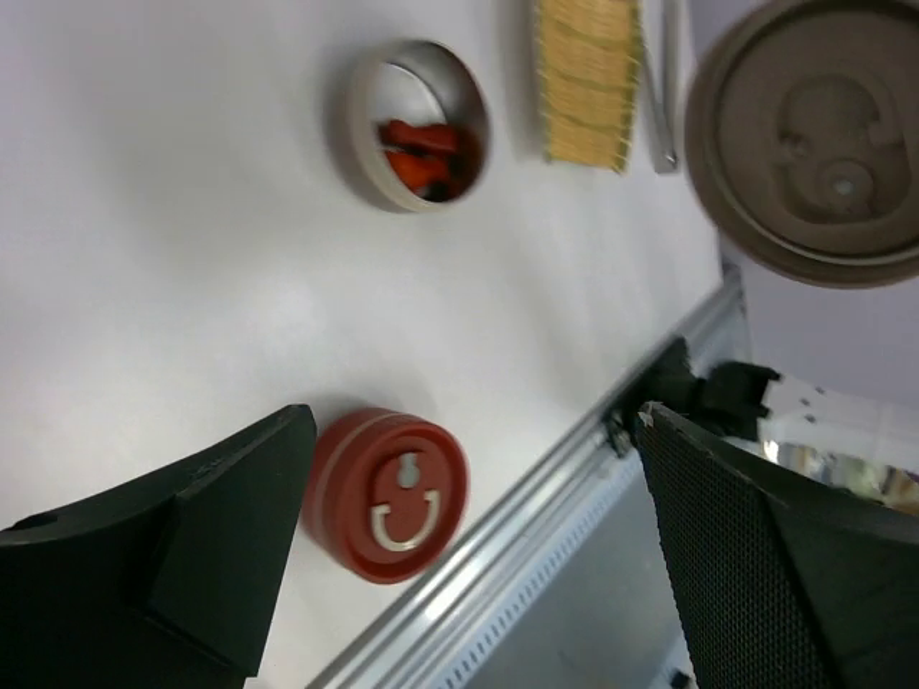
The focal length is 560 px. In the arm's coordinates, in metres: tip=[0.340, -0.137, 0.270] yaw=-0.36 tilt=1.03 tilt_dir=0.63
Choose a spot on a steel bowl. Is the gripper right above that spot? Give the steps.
Steel bowl: at (412, 82)
Spot straight below the gripper: (193, 355)
Gap right in the image ≈ 0.156 m
Gap up in the image ≈ 0.196 m
Image right, in the arm's axes = (cos(yaw), sin(yaw)) = (cos(-0.36), sin(-0.36)) = (0.936, -0.352)
Image up, in the arm's axes = (-sin(yaw), cos(yaw)) = (0.352, 0.936)
Move = gap right × image right + gap up × image up = 0.156 × (0.936, -0.352) + 0.196 × (0.352, 0.936) = (0.215, 0.129) m
Goal = tip + move = (0.340, -0.137) + (0.215, 0.129) = (0.555, -0.008) m
Distance to move = √(0.215² + 0.129²) = 0.251 m
Lined up (within 0.02 m)? 0.251 ≥ 0.02, so no
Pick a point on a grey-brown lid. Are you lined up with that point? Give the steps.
Grey-brown lid: at (801, 114)
Spot straight below the gripper: (193, 355)
Gap right in the image ≈ 0.145 m
Gap up in the image ≈ 0.103 m
Image right, in the arm's axes = (cos(yaw), sin(yaw)) = (cos(-0.36), sin(-0.36)) = (0.936, -0.352)
Image up, in the arm's axes = (-sin(yaw), cos(yaw)) = (0.352, 0.936)
Move = gap right × image right + gap up × image up = 0.145 × (0.936, -0.352) + 0.103 × (0.352, 0.936) = (0.172, 0.045) m
Goal = tip + move = (0.340, -0.137) + (0.172, 0.045) = (0.512, -0.092) m
Distance to move = √(0.172² + 0.045²) = 0.178 m
Lined up (within 0.02 m)? 0.178 ≥ 0.02, so no
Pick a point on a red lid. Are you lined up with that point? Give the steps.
Red lid: at (388, 487)
Spot straight below the gripper: (193, 355)
Gap right in the image ≈ 0.105 m
Gap up in the image ≈ -0.093 m
Image right, in the arm's axes = (cos(yaw), sin(yaw)) = (cos(-0.36), sin(-0.36)) = (0.936, -0.352)
Image up, in the arm's axes = (-sin(yaw), cos(yaw)) = (0.352, 0.936)
Move = gap right × image right + gap up × image up = 0.105 × (0.936, -0.352) + (-0.093) × (0.352, 0.936) = (0.066, -0.124) m
Goal = tip + move = (0.340, -0.137) + (0.066, -0.124) = (0.406, -0.261) m
Distance to move = √(0.066² + (-0.124)²) = 0.140 m
Lined up (within 0.02 m)? 0.140 ≥ 0.02, so no
